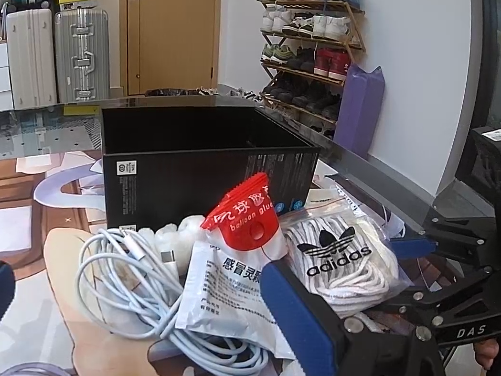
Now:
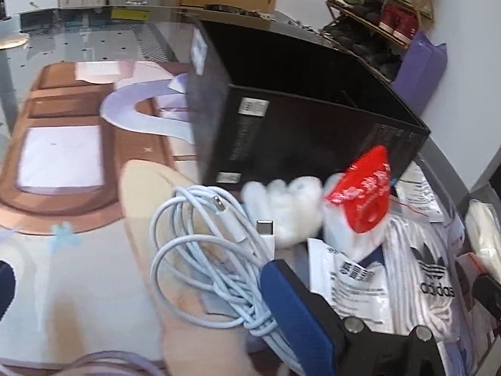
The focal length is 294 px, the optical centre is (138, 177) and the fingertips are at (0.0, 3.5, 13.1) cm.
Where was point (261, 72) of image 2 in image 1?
[152, 140]
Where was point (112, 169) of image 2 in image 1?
[39, 236]
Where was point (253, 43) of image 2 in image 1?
[140, 117]
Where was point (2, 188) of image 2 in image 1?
out of view
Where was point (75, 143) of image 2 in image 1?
[12, 220]
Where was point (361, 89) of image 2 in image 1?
[262, 132]
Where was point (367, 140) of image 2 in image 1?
[248, 172]
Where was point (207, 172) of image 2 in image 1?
[108, 228]
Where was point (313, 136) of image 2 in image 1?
[196, 181]
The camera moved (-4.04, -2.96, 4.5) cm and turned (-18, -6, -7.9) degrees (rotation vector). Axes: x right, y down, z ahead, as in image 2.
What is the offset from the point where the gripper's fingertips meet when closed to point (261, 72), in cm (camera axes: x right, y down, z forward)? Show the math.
Match in image 1: (152, 140)
Lens distortion: too large to triangulate
Depth by eye ≈ 23.5 cm
Right of the camera ≈ 11.0 cm
Down from the camera ≈ -9.3 cm
Offset = (right, down, depth) - fingertips = (11.0, -9.3, 23.5) - (0.0, 3.5, 13.1) = (11.0, -12.8, 10.4) cm
Is that point where the fingertips would close? no
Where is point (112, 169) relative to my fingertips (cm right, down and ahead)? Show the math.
Match in image 1: (39, 236)
Lens distortion: too large to triangulate
Depth by eye ≈ 19.1 cm
Right of the camera = (x - centre x) · depth / focal length = (112 - 138) · 19.1 / 294 = -1.7 cm
Down from the camera = (y - centre y) · depth / focal length = (169 - 177) · 19.1 / 294 = -0.5 cm
Offset = (right, down, depth) - fingertips = (-1.7, -0.5, 19.1) - (0.0, 3.5, 13.1) = (-1.7, -4.0, 6.0) cm
Is that point where the fingertips would close? no
